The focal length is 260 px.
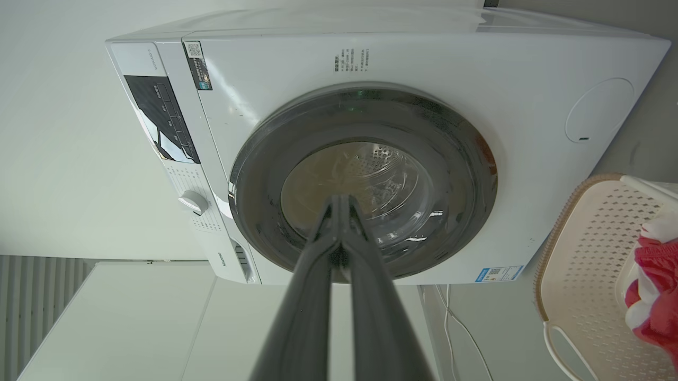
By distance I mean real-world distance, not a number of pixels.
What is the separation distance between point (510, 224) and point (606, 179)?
0.793ft

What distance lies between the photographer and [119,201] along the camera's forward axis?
3.777 feet

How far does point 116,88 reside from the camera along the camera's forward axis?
0.862 metres

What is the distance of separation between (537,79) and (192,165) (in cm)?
57.8

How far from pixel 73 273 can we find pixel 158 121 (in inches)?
63.92

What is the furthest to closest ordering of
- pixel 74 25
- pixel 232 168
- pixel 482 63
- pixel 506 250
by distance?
pixel 74 25
pixel 506 250
pixel 232 168
pixel 482 63

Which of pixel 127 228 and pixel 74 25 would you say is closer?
pixel 74 25

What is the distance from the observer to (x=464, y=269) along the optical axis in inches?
26.59

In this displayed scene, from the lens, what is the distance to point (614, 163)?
1.508 ft

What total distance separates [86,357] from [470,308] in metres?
1.560

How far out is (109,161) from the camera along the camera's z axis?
3.363ft

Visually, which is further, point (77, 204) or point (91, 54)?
point (77, 204)

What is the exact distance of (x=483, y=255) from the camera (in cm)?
63.6

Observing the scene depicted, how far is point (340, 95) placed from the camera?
34.7cm

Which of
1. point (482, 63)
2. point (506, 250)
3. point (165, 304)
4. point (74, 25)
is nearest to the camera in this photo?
point (482, 63)

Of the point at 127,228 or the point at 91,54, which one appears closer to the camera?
the point at 91,54

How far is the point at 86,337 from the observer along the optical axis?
1.064 m

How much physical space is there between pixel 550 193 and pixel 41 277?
223.2 cm

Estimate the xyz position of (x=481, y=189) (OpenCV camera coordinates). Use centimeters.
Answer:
(25.7, 0.3, 46.0)

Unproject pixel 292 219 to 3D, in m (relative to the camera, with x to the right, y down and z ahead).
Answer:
(-0.094, 0.068, 0.567)

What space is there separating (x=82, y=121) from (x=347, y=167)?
104.0cm

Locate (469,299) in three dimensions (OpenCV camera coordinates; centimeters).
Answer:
(54.0, 44.8, 104.6)

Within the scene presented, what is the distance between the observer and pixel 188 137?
1.438ft
